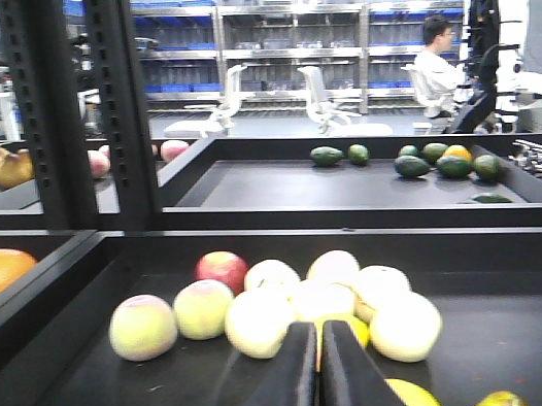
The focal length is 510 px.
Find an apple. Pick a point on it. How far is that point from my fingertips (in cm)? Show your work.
Where the fingertips would meet: pixel (316, 359), depth ≈ 12.0 cm
Apple: pixel (142, 329), depth ≈ 59.8 cm
Forward = object depth - fingertip depth = 59.8 - 12.0 = 47.8 cm
Right of the fingertips ≈ -20.2 cm
Down from the fingertips ≈ 8.3 cm
Distance = sqrt(forward^2 + right^2 + down^2) = sqrt(47.8^2 + (-20.2)^2 + 8.3^2) = 52.6 cm
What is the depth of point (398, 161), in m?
1.372
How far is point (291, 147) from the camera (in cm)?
158.2
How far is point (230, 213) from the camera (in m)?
0.920
